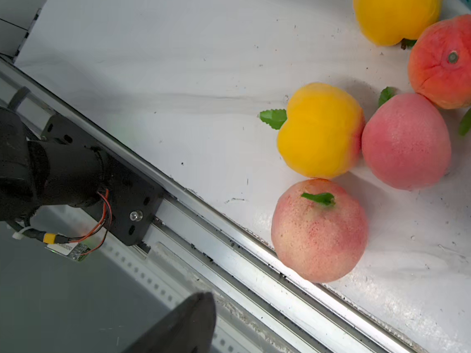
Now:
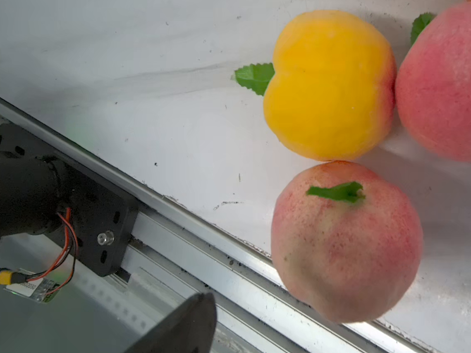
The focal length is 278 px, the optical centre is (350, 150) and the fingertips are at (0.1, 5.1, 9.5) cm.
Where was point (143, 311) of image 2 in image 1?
[157, 275]
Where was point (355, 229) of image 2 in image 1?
[326, 221]
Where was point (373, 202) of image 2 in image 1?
[339, 207]
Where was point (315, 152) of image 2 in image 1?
[306, 172]
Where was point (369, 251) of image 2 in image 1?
[333, 234]
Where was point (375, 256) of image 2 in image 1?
[336, 237]
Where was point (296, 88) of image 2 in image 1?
[300, 131]
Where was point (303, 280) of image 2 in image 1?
[291, 250]
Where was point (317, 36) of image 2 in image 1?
[317, 102]
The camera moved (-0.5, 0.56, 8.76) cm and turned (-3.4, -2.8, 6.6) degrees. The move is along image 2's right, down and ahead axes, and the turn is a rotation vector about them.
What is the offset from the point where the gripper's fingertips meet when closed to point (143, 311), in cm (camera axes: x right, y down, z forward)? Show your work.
Match in image 1: (157, 275)
Lens distortion: small
Corrected for the turn = (157, 275) rotated by (3.4, 2.8, -6.6) degrees = (195, 271)
Disparity in x = 195 − 143 = 52 px
Pixels from centre = 195 − 350 = -155 px
Depth = (focal length × move right − pixels from centre × move ahead) ÷ disparity = (278 × (-0.5) − (-155) × 8.76) ÷ 52 = (-139 − (-1357.8)) ÷ 52 = 1218.8 ÷ 52 = 23.4 cm
Right of the camera ≈ -17.4 cm
Down from the camera ≈ 12.7 cm
From the fingertips = (right, down, depth) − fingertips = (-17.4, 12.7, 23.4) − (0.1, 5.1, 9.5) = (-17.5, 7.6, 13.9) cm
Is that point where the fingertips would close? no
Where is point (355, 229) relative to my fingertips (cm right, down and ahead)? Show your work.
Match in image 1: (326, 221)
Lens distortion: small, but non-square pixels can throw off triangulation
Depth by eye ≈ 12.4 cm
Right of the camera ≈ 0.3 cm
Down from the camera ≈ 3.3 cm
From the fingertips = (right, down, depth) − fingertips = (0.3, 3.3, 12.4) − (0.1, 5.1, 9.5) = (0.2, -1.8, 2.9) cm
Is that point where the fingertips would close? no
